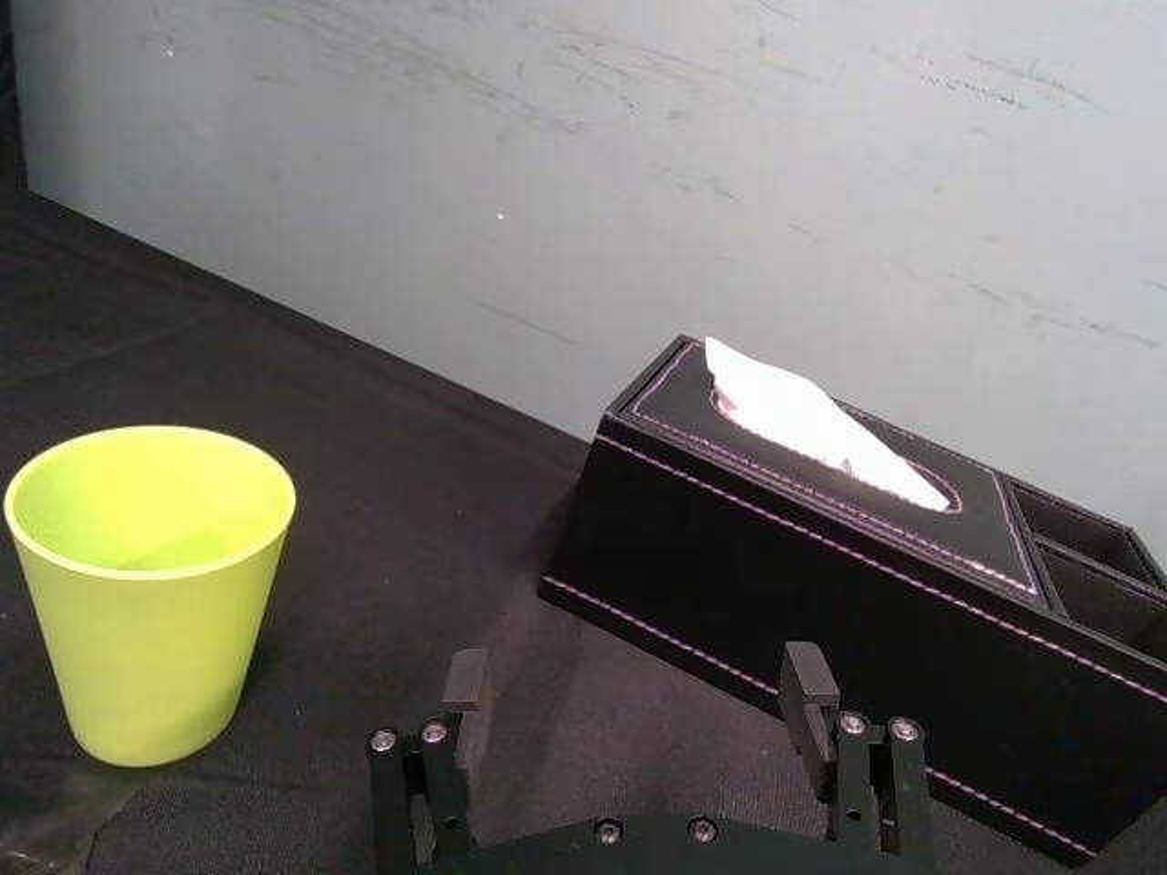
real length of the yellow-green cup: 0.094 m
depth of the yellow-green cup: 0.157 m
